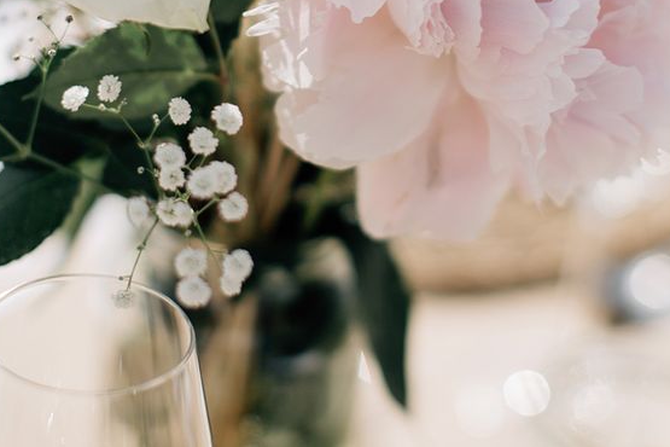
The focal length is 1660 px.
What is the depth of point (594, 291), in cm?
69.5
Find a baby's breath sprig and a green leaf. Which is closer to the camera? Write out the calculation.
Baby's breath sprig: at (186, 193), depth ~ 40.5 cm
Green leaf: at (382, 307), depth ~ 53.0 cm
Depths: 40.5 < 53.0
Answer: baby's breath sprig
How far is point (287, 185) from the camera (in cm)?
51.9
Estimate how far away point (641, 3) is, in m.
0.434
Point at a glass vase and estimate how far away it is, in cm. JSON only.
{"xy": [284, 353], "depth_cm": 53.2}
